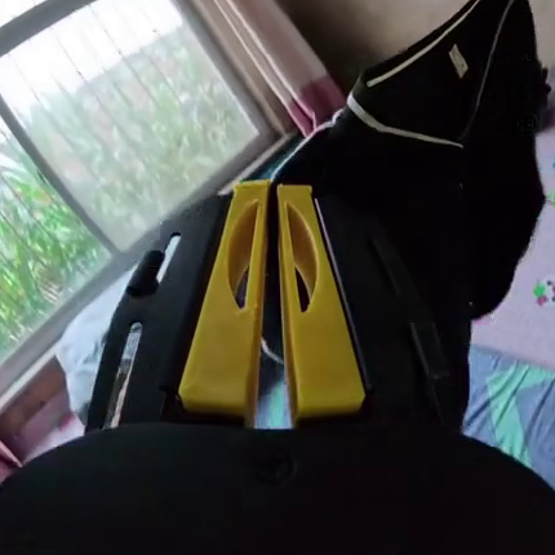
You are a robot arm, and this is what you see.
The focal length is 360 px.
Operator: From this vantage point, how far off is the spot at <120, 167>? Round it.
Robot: 195 cm.
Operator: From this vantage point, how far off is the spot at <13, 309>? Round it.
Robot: 177 cm.
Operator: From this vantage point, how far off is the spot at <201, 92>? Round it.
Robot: 211 cm.
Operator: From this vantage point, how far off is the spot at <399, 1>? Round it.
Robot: 160 cm.
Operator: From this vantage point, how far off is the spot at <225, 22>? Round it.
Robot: 186 cm.
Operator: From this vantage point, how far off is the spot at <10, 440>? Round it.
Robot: 170 cm.
